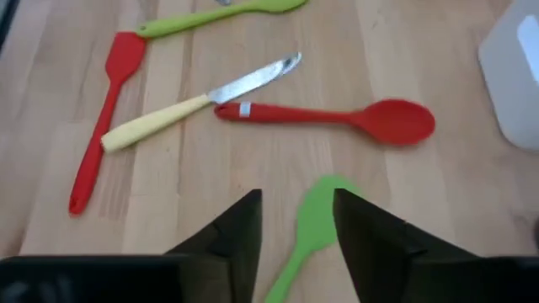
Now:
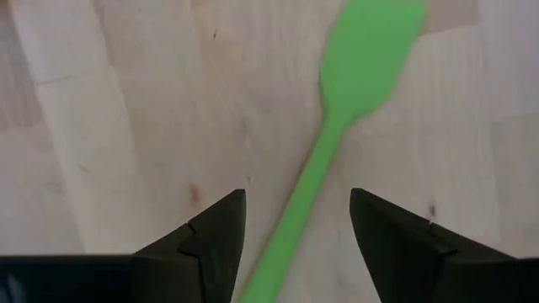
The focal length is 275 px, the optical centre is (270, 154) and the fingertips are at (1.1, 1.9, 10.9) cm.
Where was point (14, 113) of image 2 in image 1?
[112, 209]
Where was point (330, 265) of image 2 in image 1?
out of view
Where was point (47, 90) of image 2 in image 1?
[136, 199]
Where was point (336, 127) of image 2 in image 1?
[301, 252]
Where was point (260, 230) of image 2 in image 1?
out of view
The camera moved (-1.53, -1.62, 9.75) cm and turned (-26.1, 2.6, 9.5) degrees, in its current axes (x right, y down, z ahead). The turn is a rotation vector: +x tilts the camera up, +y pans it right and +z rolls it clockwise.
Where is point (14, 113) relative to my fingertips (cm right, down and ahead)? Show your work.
Same point in image 1: (112, 209)
Lens distortion: small
Corrected for the turn = (112, 209) rotated by (26.1, -2.6, -9.5) degrees = (97, 109)
Parallax in x = 97 − 14 = 83 px
Pixels from centre = 97 − 270 = -173 px
Depth = (focal length × move right − pixels from centre × move ahead) / parallax = (275 × (-1.53) − (-173) × 9.75) / 83 = (-420.75 − (-1686.75)) / 83 = 1266 / 83 = 15.3 cm
Right of the camera ≈ -14.4 cm
Down from the camera ≈ -2.3 cm
Offset = (right, down, depth) − fingertips = (-14.4, -2.3, 15.3) − (1.1, 1.9, 10.9) = (-15.5, -4.2, 4.4) cm
Between the fingers? no
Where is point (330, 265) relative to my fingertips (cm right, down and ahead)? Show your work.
Same point in image 1: out of view, so can't triangulate
Estimated depth ≈ 15.6 cm
Right of the camera = (x − centre x) × depth / focal length = (330 − 270) × 15.6 / 275 = 3.4 cm
Down from the camera = (y − centre y) × depth / focal length = (265 − 154) × 15.6 / 275 = 6.3 cm
Offset = (right, down, depth) − fingertips = (3.4, 6.3, 15.6) − (1.1, 1.9, 10.9) = (2.3, 4.4, 4.7) cm
Between the fingers? no
